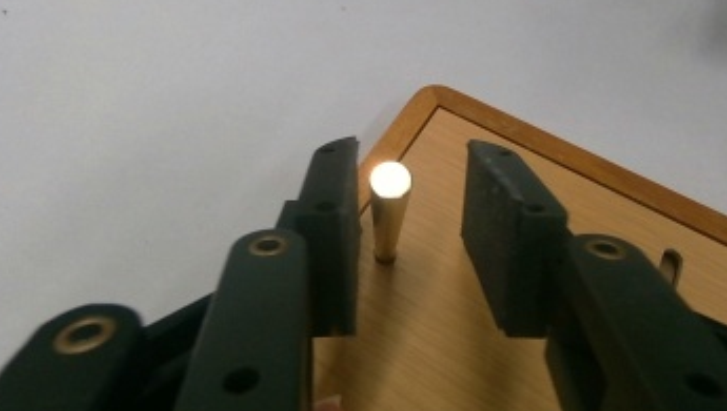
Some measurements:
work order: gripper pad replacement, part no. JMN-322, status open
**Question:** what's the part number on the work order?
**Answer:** the part number is JMN-322.

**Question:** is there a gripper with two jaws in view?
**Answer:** yes, there is

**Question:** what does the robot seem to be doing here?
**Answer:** it looks like it's lining up its gripper to grab, or let go of, a shiny metal peg.

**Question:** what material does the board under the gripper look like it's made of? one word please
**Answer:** wood

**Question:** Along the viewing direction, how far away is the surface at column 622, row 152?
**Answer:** 0.162 m

